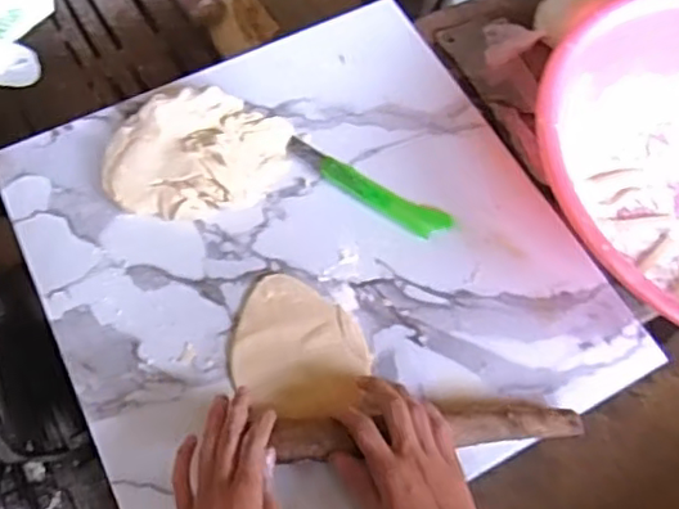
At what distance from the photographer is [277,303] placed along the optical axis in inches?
28.23

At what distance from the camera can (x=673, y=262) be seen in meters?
0.80

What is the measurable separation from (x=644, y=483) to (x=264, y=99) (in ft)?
4.20

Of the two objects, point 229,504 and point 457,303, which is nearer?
point 229,504

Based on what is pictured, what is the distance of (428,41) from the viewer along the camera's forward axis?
87.9 centimetres

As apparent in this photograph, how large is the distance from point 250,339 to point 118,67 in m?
0.76

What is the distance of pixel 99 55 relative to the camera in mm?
1274

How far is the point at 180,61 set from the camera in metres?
1.28

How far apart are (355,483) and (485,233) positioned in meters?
0.29

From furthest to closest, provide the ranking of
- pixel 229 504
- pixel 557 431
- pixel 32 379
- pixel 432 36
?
1. pixel 32 379
2. pixel 432 36
3. pixel 557 431
4. pixel 229 504

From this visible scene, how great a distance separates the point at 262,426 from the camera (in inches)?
24.28

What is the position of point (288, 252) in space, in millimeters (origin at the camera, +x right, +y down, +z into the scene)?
(-52, -4, 746)

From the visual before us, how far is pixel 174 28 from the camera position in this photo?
4.323ft

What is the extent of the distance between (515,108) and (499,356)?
0.953ft

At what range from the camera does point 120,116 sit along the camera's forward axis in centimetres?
78.3

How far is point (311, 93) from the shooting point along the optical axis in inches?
32.64

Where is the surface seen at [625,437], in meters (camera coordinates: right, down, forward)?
(0.588, 0.370, 1.662)

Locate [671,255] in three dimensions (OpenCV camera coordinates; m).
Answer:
(0.340, -0.004, 0.803)

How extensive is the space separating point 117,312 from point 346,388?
22.3 cm

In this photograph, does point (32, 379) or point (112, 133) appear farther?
point (32, 379)

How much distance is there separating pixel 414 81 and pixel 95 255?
0.40 meters

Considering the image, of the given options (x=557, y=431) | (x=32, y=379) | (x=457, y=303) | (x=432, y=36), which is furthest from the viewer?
(x=32, y=379)

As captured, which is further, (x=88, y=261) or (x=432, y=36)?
(x=432, y=36)
